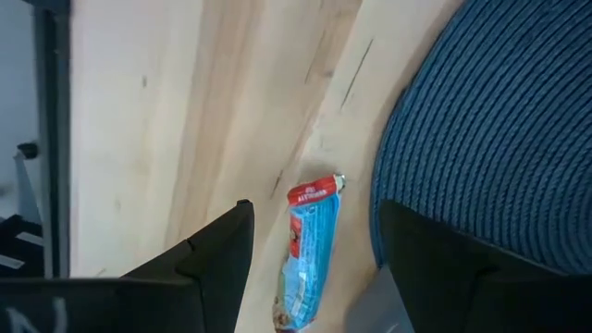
[request] If a spotlight crossed the photo starting at the left edge, would it light the tray at column 499, row 139 before or after lighting the centre?
[reply] After.
[request] Would the part of the tray at column 499, row 139 be in the half of this photo touching the neighbouring image if the neighbour went on the right?
[reply] Yes.
